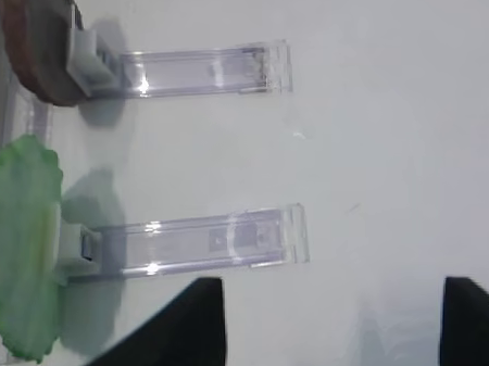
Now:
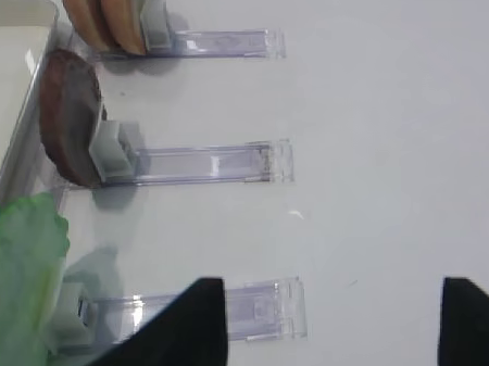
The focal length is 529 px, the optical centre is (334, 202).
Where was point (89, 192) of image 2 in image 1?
[75, 108]
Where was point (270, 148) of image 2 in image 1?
[265, 51]
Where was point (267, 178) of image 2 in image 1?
[264, 88]
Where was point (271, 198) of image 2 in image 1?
[268, 112]
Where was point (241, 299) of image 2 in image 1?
[243, 224]
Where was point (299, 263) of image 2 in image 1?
[300, 186]
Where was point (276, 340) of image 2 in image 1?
[280, 267]
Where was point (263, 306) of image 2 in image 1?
[265, 233]
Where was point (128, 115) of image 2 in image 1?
[106, 10]
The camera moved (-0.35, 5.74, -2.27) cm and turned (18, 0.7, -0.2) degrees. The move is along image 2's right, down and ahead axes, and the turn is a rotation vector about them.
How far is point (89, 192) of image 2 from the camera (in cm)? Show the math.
Same point in image 1: (75, 108)
Lens distortion: small
With the camera's turn undone = (75, 108) rotated by (-18, -0.7, 0.2) degrees = (69, 275)
Shift in y = 275 - 192 = 83 px
Pixels from centre = 275 - 202 = 73 px
Depth = (focal length · move down - pixels from centre · move ahead) / shift = (529 · 5.74 - 73 · (-2.27)) / 83 = (3036.46 - (-165.71)) / 83 = 3202.17 / 83 = 38.6 cm
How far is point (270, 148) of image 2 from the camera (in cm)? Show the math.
Same point in image 1: (265, 51)
Lens distortion: small
With the camera's turn undone = (265, 51) rotated by (-18, -0.7, 0.2) degrees = (261, 221)
Shift in y = 221 - 148 = 73 px
Pixels from centre = 221 - 202 = 19 px
Depth = (focal length · move down - pixels from centre · move ahead) / shift = (529 · 5.74 - 19 · (-2.27)) / 73 = (3036.46 - (-43.13)) / 73 = 3079.59 / 73 = 42.2 cm
